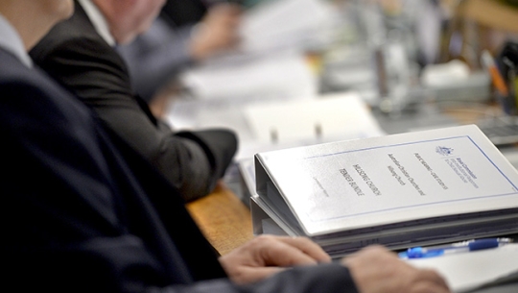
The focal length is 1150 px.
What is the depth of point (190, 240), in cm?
120.9
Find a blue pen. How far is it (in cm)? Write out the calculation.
Location: (453, 248)
Edges: (398, 255), (511, 240)
Size in the image = √((511 − 398)² + (255 − 240)²) = 114 px
Physical size ≈ 13.0 cm
Distance = focal length × physical size / size in the image = 1150 × 13.0 / 114 = 131.1 cm
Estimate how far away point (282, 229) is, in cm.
134.7
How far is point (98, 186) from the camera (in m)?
1.090
